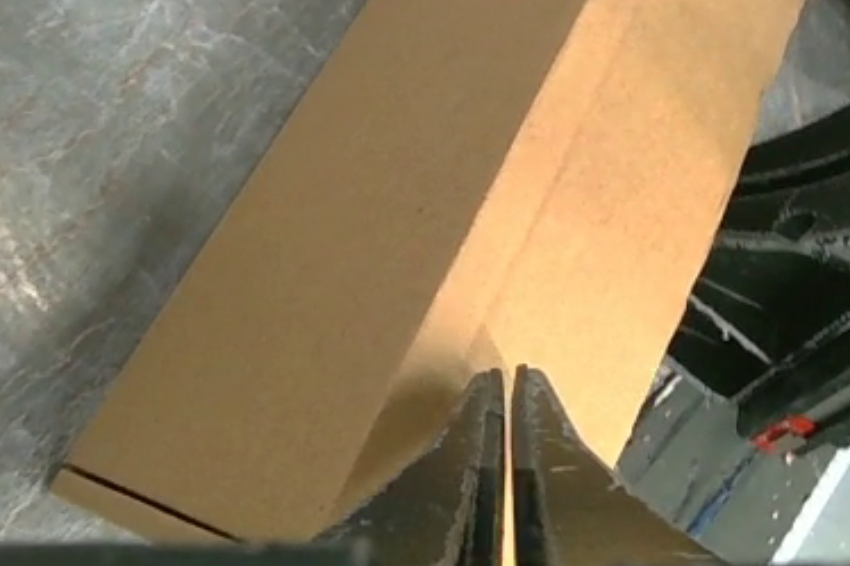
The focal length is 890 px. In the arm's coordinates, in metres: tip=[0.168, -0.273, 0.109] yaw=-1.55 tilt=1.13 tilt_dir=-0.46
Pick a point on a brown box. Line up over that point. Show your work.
Brown box: pixel (492, 187)
Going straight down, the gripper lands at: (228, 377)
Offset right in the picture ≈ 0.005 m
Offset up in the picture ≈ 0.037 m
Picture right, in the arm's axes = (cos(yaw), sin(yaw)) = (cos(-1.55), sin(-1.55)) = (0.021, -1.000)
Picture up, in the arm's axes = (-sin(yaw), cos(yaw)) = (1.000, 0.021)
Move = offset right × picture right + offset up × picture up = 0.005 × (0.021, -1.000) + 0.037 × (1.000, 0.021) = (0.037, -0.004) m
Target = tip + move = (0.168, -0.273) + (0.037, -0.004) = (0.205, -0.277) m
Distance to move = √(0.037² + (-0.004)²) = 0.037 m
Already lined up (within 0.02 m)? 0.037 ≥ 0.02, so no
